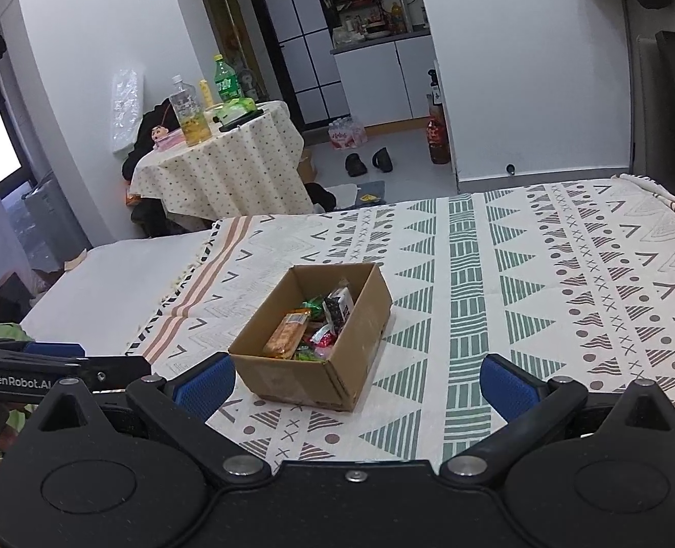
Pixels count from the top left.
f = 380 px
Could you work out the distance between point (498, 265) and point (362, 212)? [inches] 15.2
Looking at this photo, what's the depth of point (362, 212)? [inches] 35.2
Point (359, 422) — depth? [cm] 43.7
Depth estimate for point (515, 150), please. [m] 1.544
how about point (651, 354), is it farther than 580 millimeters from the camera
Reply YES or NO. NO
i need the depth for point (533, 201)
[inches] 28.0
